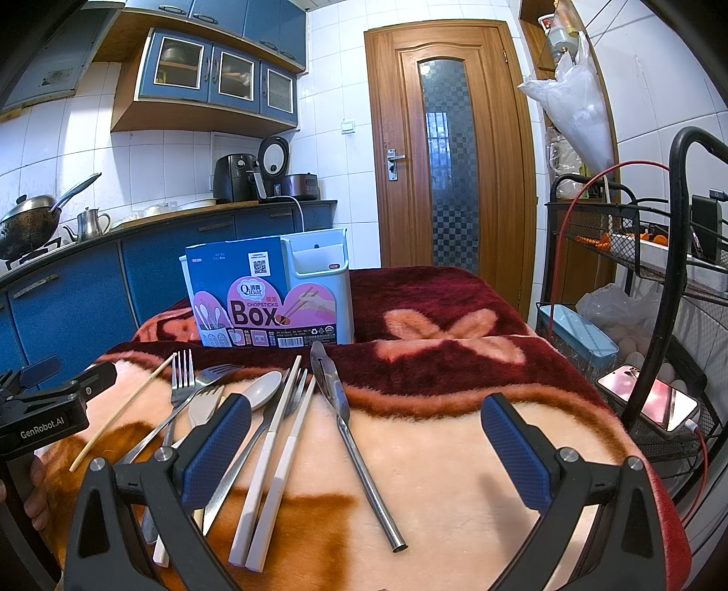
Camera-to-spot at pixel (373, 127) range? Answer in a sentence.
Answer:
It's roughly 129.4 cm from the lens.
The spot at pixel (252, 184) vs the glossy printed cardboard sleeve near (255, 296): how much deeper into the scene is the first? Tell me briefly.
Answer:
89.0 cm.
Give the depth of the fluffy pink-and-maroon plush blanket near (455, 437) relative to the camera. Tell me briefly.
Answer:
Estimated at 15.4 cm.
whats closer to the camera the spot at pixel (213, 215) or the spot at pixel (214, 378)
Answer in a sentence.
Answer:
The closer one is the spot at pixel (214, 378).
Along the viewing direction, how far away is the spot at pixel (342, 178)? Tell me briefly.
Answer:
Roughly 150.3 cm.
